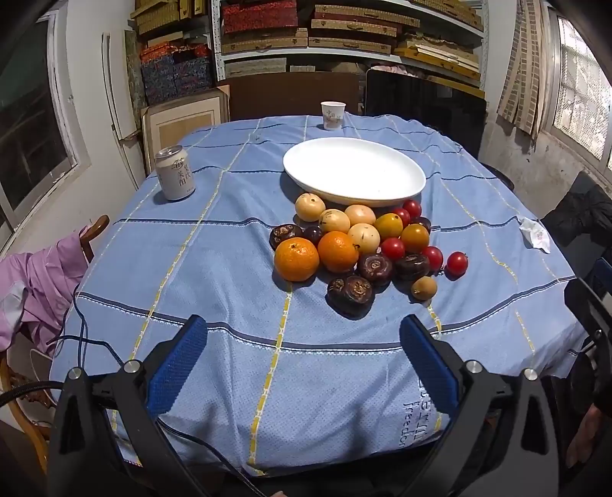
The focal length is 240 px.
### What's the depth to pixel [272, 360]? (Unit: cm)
around 18.9 centimeters

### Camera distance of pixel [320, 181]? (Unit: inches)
around 15.3 inches

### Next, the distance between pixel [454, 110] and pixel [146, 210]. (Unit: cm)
around 183.5 centimeters

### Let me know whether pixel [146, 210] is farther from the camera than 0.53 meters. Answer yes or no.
no

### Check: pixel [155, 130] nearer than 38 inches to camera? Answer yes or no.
no

